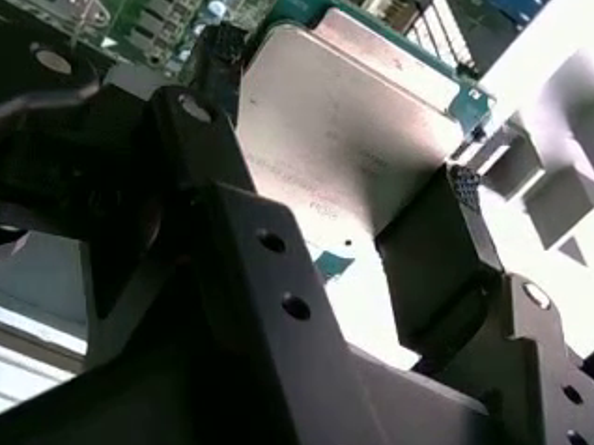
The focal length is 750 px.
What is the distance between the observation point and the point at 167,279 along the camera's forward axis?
0.098 meters

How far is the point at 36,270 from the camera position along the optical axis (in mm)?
267

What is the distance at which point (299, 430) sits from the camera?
67 mm

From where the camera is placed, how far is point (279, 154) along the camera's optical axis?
154 millimetres

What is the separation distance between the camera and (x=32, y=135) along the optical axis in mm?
103

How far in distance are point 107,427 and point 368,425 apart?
0.026 m

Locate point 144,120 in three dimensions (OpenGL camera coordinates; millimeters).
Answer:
(-23, 15, -115)

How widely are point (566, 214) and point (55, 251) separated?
0.286 m

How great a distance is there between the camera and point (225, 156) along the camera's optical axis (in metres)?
0.108

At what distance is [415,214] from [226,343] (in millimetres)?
91

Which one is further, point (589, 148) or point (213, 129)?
point (589, 148)

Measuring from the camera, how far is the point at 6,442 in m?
0.062

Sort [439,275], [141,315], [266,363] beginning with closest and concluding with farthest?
[266,363] → [141,315] → [439,275]

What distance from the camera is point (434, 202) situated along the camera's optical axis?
6.23 inches

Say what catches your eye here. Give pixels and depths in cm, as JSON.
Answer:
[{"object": "cpu", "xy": [337, 111], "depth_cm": 15.1}]

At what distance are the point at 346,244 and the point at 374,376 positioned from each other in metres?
0.079

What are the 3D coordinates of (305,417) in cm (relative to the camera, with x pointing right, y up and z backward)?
(0.1, -1.9, -6.9)

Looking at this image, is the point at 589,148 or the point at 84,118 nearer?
the point at 84,118
